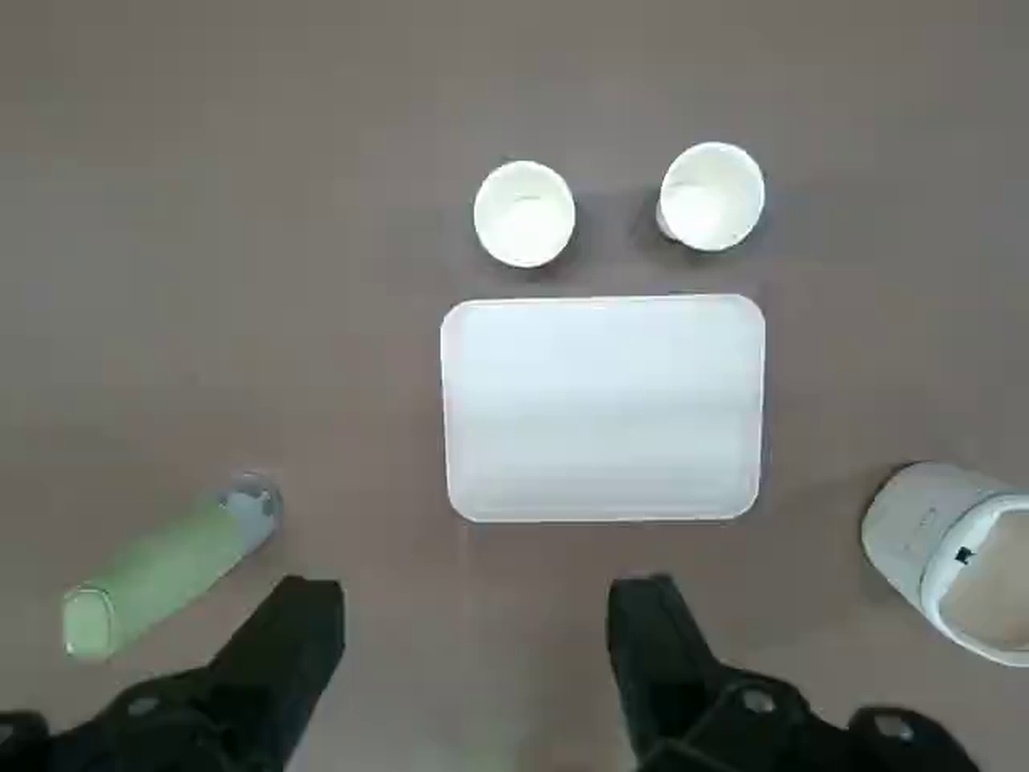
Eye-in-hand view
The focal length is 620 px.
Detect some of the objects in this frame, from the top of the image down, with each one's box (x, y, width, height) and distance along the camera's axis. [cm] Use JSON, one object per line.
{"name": "white cup", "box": [656, 142, 109, 109], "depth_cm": 50.5}
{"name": "white cup", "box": [473, 161, 103, 108], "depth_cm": 51.4}
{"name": "white container", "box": [441, 294, 324, 229], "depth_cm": 60.5}
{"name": "white container", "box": [862, 463, 167, 204], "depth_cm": 48.0}
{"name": "green bottle", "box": [63, 473, 220, 188], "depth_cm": 48.8}

